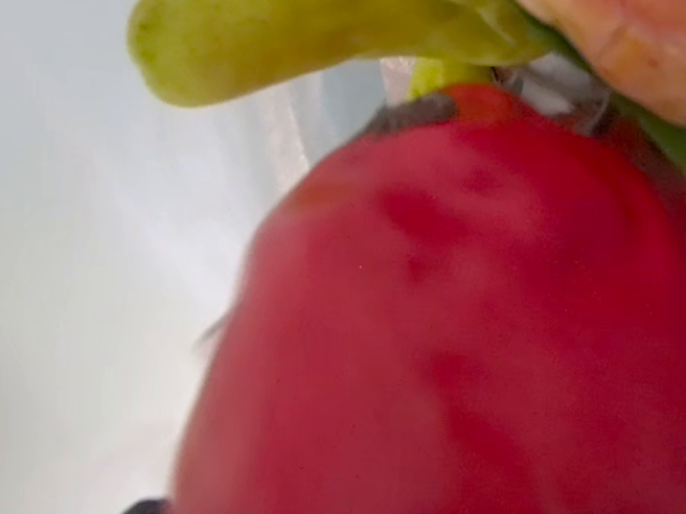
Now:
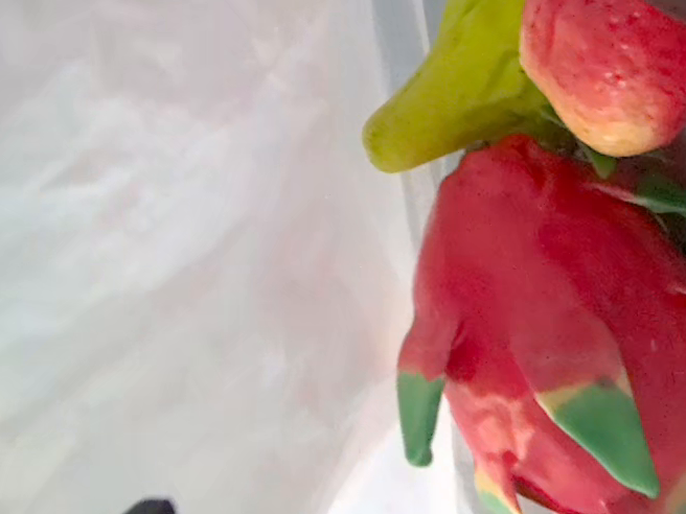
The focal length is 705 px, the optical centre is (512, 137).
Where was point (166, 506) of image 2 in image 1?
moved
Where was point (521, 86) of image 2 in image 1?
out of view
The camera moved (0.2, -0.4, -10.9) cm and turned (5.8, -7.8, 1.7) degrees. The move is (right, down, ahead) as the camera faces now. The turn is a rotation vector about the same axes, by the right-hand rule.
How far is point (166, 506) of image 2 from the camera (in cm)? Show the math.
In image 1: it moved, so can't triangulate
Depth ~ 10.6 cm
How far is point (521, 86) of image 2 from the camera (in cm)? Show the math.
In image 1: out of view, so can't triangulate
Depth ~ 23.2 cm
